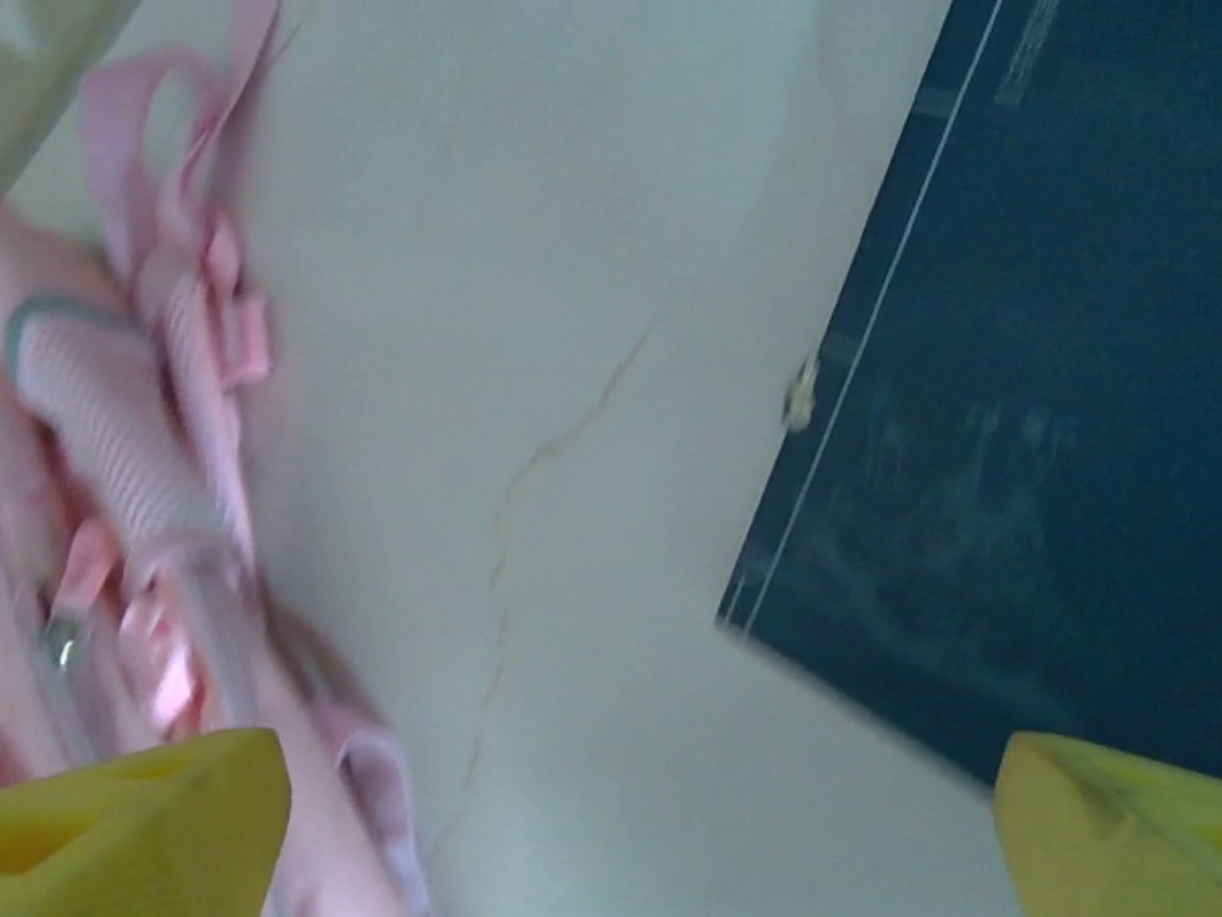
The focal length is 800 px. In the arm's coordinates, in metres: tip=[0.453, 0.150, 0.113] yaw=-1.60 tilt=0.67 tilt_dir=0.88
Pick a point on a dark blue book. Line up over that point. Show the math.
Dark blue book: at (1063, 405)
Going straight down, the gripper lands at: (857, 621)
Offset right in the picture ~ 0.037 m
Offset up in the picture ~ 0.045 m
Picture right, in the arm's axes = (cos(yaw), sin(yaw)) = (cos(-1.60), sin(-1.60)) = (-0.029, -1.000)
Picture up, in the arm's axes = (-sin(yaw), cos(yaw)) = (1.000, -0.029)
Move = offset right * picture right + offset up * picture up = 0.037 * (-0.029, -1.000) + 0.045 * (1.000, -0.029) = (0.044, -0.038) m
New position = tip + move = (0.453, 0.150) + (0.044, -0.038) = (0.497, 0.112) m
Length of the move = sqrt(0.044**2 + (-0.038)**2) = 0.058 m
Lined up before moving (within 0.02 m)? 0.058 >= 0.02, so no
